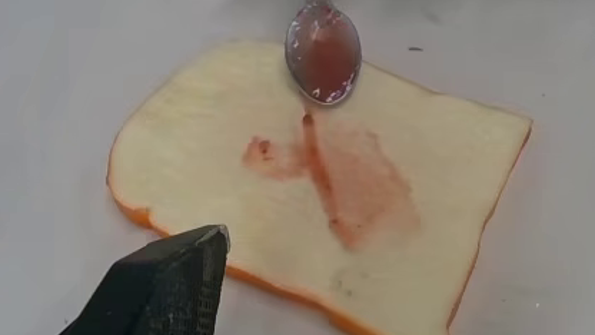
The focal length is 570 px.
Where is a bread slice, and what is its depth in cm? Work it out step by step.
Position in the image: (356, 204)
Edges: (128, 122), (478, 246)
Apparent span = √((478 - 128)² + (246 - 122)²) = 371 px
Actual span ≈ 13.6 cm
Depth = focal length × actual span / apparent span = 570 × 13.6 / 371 = 20.9 cm
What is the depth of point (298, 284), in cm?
17.3
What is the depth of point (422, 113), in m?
0.222
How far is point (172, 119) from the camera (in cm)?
21.3
